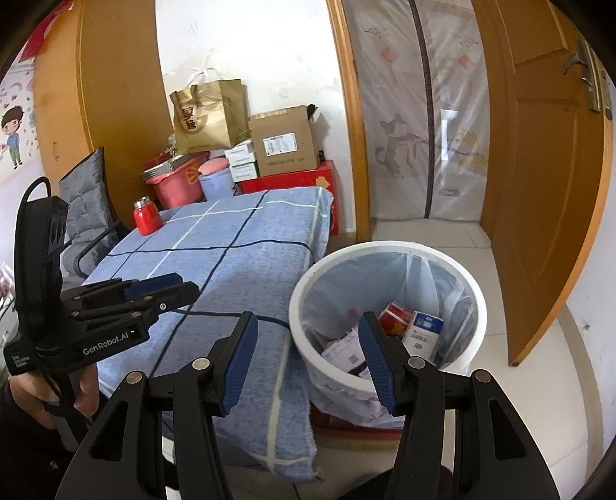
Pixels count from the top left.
Prompt: How far away does the blue-and-white carton at (424, 328) sit from the point where this was shot?
(a) 6 inches
(b) 3 inches
(c) 2 inches
(d) 11 inches
Response: (d)

Prompt: I want to know how far the surface at (427, 208) is from the camera.
(a) 113 inches
(b) 52 inches
Response: (b)

Prompt: Depth-wise, the red flask at (147, 215) or the surface at (295, 297): which comes first?
(a) the surface at (295, 297)
(b) the red flask at (147, 215)
Response: (a)

Prompt: Could you tell me how far apart the blue-and-white carton at (424, 328) and the surface at (427, 208) really are?
(a) 51 inches
(b) 34 inches
Response: (a)

Prompt: Let me know the depth of the surface at (198, 175).
(a) 41 inches
(b) 66 inches
Response: (a)

Prompt: What distance is the surface at (488, 319) from the camera at?
(a) 43 inches
(b) 28 inches
Response: (b)

Prompt: how far between the surface at (433, 294) and the red flask at (147, 215)
(a) 28 inches
(b) 17 inches
(c) 6 inches
(d) 11 inches
Response: (a)

